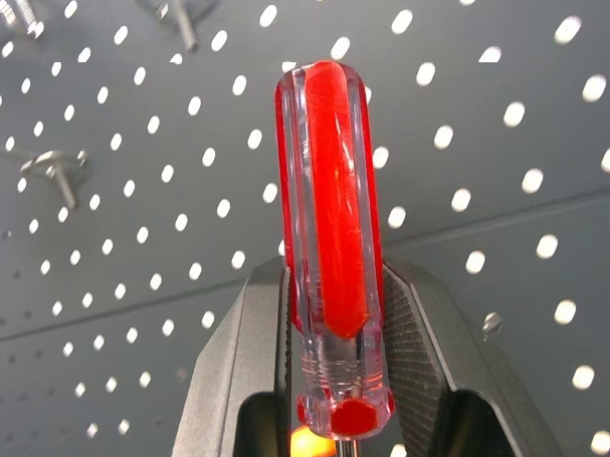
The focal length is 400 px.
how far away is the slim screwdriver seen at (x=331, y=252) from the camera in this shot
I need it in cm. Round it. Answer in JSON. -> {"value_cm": 8}
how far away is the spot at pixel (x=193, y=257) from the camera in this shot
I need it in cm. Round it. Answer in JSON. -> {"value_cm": 17}
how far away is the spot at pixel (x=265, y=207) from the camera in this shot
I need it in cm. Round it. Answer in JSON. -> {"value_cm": 16}
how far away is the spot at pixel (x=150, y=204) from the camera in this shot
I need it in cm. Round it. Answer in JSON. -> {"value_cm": 18}
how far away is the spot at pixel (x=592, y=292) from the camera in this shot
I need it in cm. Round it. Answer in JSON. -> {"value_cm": 13}
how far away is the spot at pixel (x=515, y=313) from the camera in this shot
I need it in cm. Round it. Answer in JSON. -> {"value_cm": 14}
